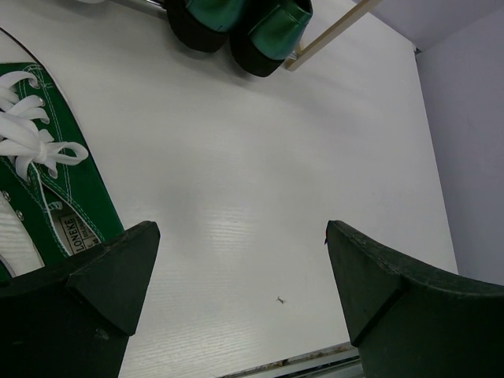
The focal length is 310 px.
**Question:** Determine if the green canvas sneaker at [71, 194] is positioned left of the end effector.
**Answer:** yes

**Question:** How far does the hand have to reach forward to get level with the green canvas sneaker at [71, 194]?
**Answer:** roughly 2.8 in

